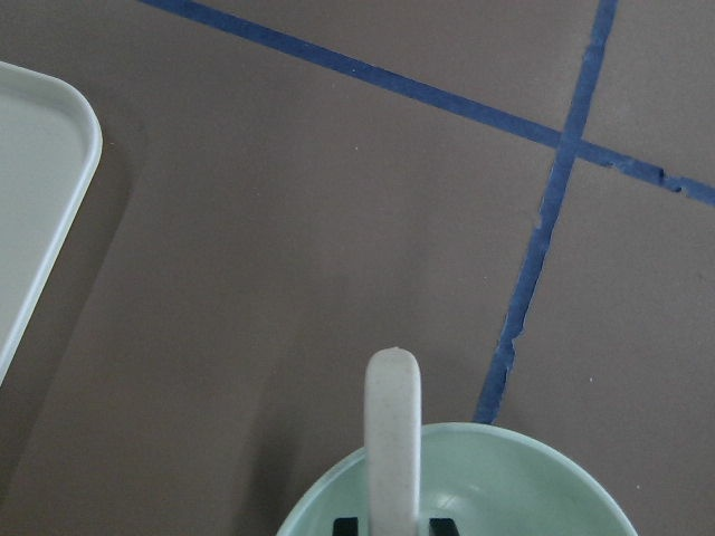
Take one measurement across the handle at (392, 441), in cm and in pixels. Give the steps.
Physical size ≈ 1.6 cm
Opposite edges: (364, 441), (420, 441)
Size in the image = 420 − 364 = 56 px
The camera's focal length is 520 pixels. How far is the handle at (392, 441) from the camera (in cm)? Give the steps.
Distance from the camera = focal length × physical size ÷ size in the image = 520 × 1.6 ÷ 56 = 14.9 cm
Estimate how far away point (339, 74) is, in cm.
26.0
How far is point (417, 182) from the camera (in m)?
0.251
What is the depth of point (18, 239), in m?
0.236
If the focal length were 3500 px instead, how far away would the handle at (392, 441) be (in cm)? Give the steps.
Distance from the camera = focal length × physical size ÷ size in the image = 3500 × 1.6 ÷ 56 = 100.0 cm
